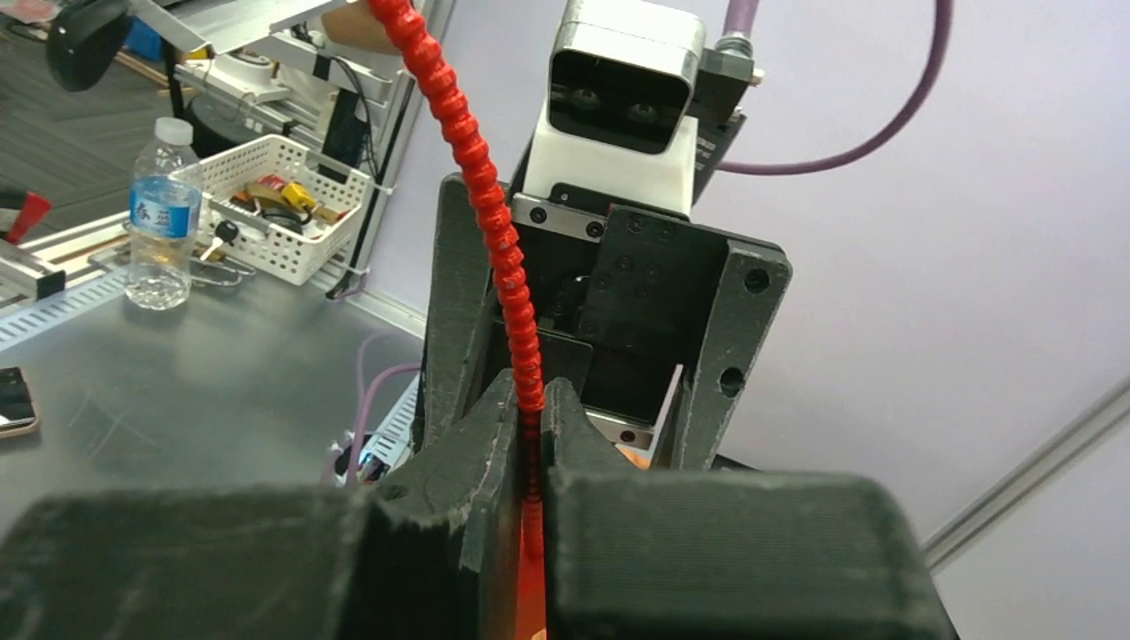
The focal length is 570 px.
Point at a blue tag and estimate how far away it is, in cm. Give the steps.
Pixel: (159, 219)
Edge pixels: (153, 235), (171, 180)
Apparent size = sqrt((171 - 153)**2 + (235 - 180)**2) = 58 px
Real size ~ 6.4 cm
Distance = focal length * real size / apparent size = 570 * 6.4 / 58 = 62.9 cm
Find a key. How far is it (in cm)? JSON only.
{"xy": [225, 232], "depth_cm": 76.8}
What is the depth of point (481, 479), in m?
0.080
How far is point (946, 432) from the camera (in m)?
0.828
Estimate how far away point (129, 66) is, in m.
2.829
